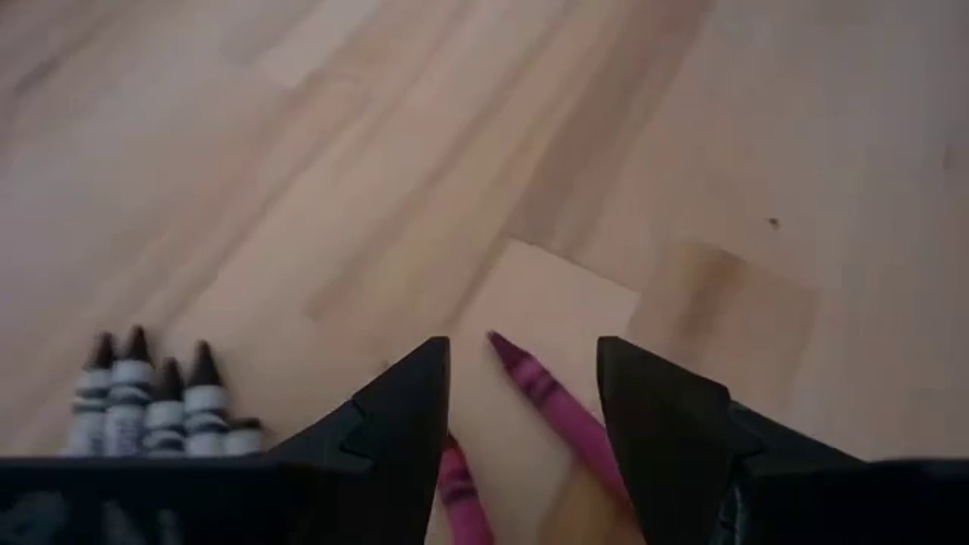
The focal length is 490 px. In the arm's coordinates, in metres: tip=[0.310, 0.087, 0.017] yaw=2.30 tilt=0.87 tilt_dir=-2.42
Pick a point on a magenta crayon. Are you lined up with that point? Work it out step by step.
Magenta crayon: at (533, 385)
Where the gripper would land if lowered vertically: (525, 393)
Gap right in the picture ≈ 0.002 m
Gap up in the picture ≈ 0.002 m
Picture right, in the arm's axes = (cos(yaw), sin(yaw)) = (cos(2.30), sin(2.30)) = (-0.666, 0.746)
Picture up, in the arm's axes = (-sin(yaw), cos(yaw)) = (-0.746, -0.666)
Move = gap right × picture right + gap up × picture up = 0.002 × (-0.666, 0.746) + 0.002 × (-0.746, -0.666) = (-0.003, 0.000) m
Goal = tip + move = (0.310, 0.087) + (-0.003, 0.000) = (0.307, 0.087) m
Distance to move = √((-0.003)² + 0.000²) = 0.003 m
Lined up (within 0.02 m)? 0.003 < 0.02, so yes
